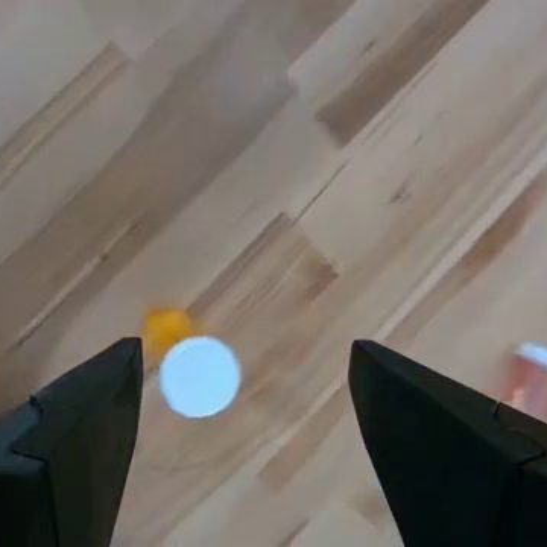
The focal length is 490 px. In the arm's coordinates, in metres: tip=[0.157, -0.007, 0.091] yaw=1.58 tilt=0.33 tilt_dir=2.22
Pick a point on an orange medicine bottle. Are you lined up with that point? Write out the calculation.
Orange medicine bottle: at (199, 377)
Going straight down, the gripper lands at: (164, 279)
Gap right in the image ≈ 0.004 m
Gap up in the image ≈ -0.028 m
Image right, in the arm's axes = (cos(yaw), sin(yaw)) = (cos(1.58), sin(1.58)) = (-0.009, 1.000)
Image up, in the arm's axes = (-sin(yaw), cos(yaw)) = (-1.000, -0.009)
Move = gap right × image right + gap up × image up = 0.004 × (-0.009, 1.000) + (-0.028) × (-1.000, -0.009) = (0.028, 0.004) m
New position = tip + move = (0.157, -0.007) + (0.028, 0.004) = (0.185, -0.003) m
Length of the move = √(0.028² + 0.004²) = 0.028 m
Lined up (within 0.02 m)? 0.028 ≥ 0.02, so no
